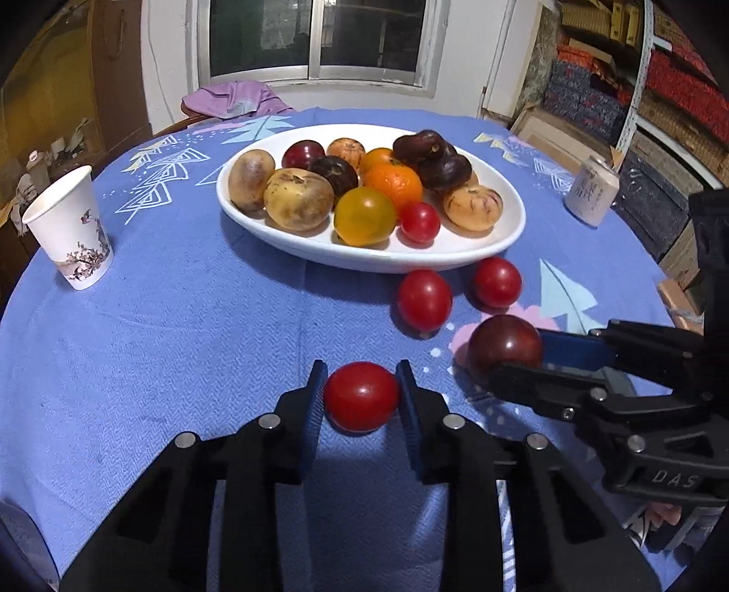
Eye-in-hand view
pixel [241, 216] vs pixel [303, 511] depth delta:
6 cm
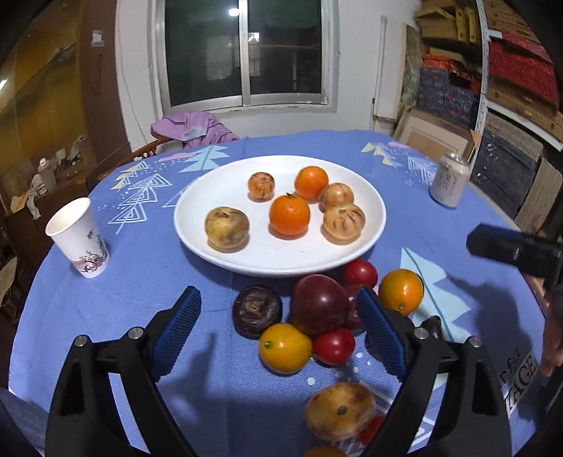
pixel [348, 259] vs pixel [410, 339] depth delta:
11 cm
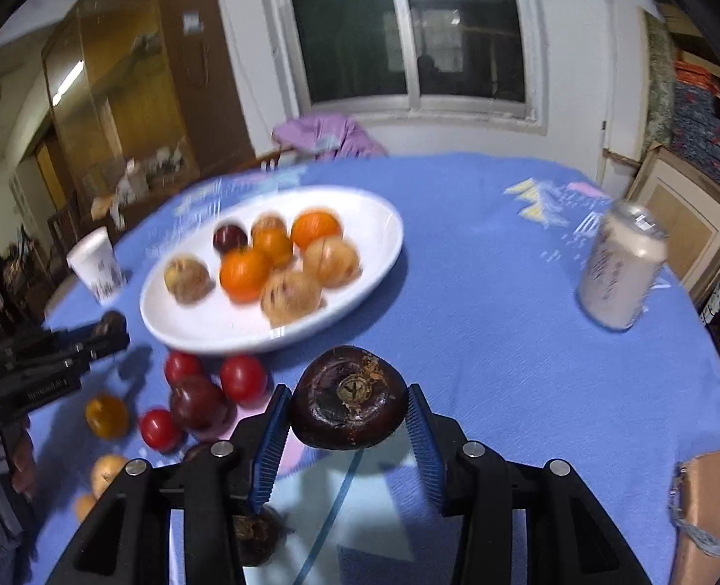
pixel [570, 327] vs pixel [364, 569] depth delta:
10 cm
